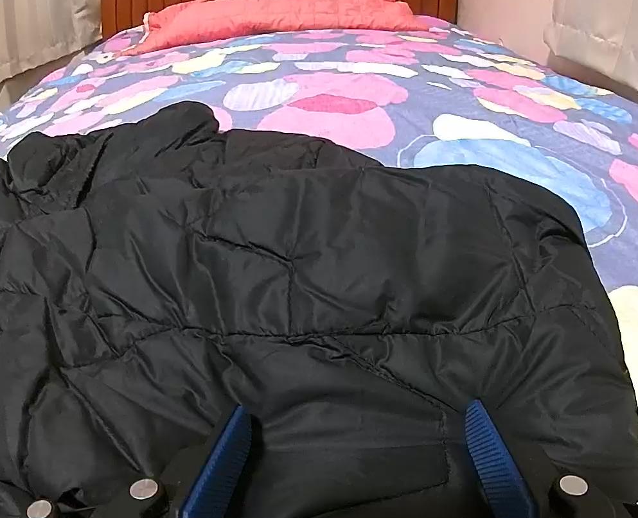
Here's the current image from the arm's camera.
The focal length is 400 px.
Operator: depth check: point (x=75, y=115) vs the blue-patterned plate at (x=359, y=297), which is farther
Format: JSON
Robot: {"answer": null}
Operator: Where in the image can you see a black puffer jacket? Format: JSON
Robot: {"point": [290, 291]}
Operator: What's the 3D distance point (x=332, y=298) to point (x=523, y=430) in cm? Format: JSON
Robot: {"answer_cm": 7.7}
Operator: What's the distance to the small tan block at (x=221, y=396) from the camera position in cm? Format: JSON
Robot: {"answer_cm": null}
Operator: Point (x=198, y=140) is how far from the camera in cm? Format: JSON
Robot: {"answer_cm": 25.2}
